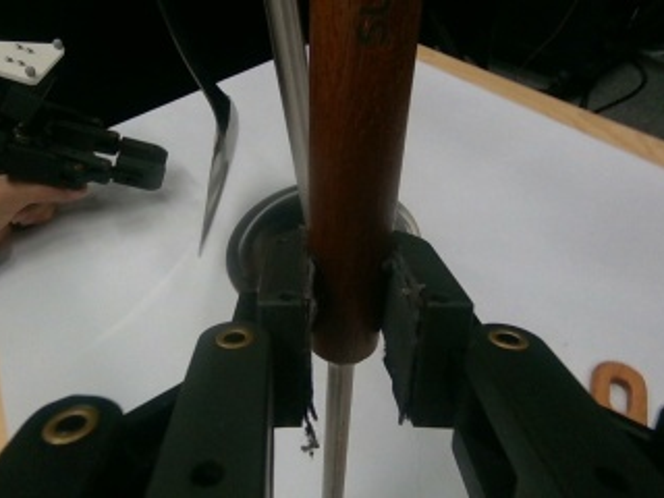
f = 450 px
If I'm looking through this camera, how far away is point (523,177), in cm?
approx. 38.1 cm
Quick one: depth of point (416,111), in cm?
approx. 45.8 cm
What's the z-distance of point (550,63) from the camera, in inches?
approx. 59.2 in
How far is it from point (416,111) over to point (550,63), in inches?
approx. 51.2 in
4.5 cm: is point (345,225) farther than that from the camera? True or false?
true
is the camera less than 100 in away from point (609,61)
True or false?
true
